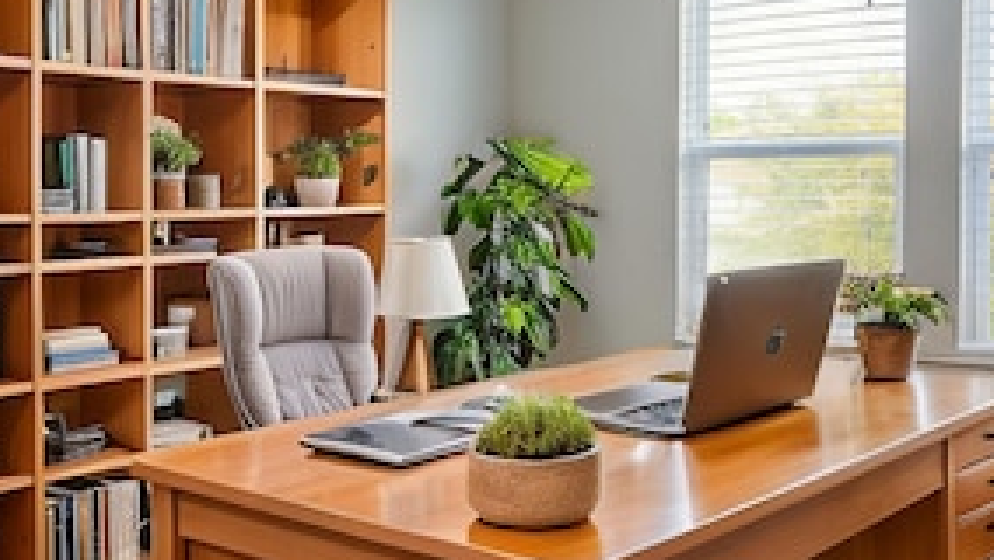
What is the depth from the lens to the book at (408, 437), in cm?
231.6
